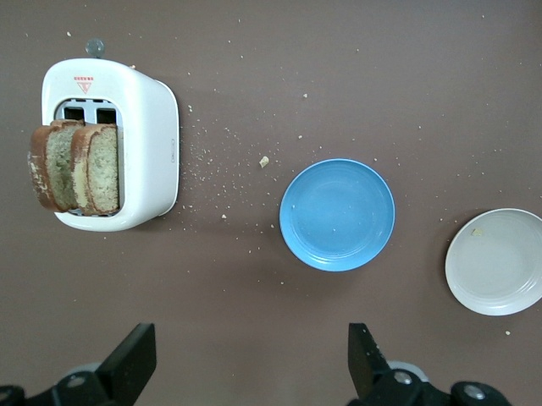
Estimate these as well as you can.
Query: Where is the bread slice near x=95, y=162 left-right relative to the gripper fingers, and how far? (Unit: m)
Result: left 0.196
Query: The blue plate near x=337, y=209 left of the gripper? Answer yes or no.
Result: No
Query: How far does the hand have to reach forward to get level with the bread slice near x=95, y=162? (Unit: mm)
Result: 220
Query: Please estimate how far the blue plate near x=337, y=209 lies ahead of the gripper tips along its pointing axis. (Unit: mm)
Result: 420
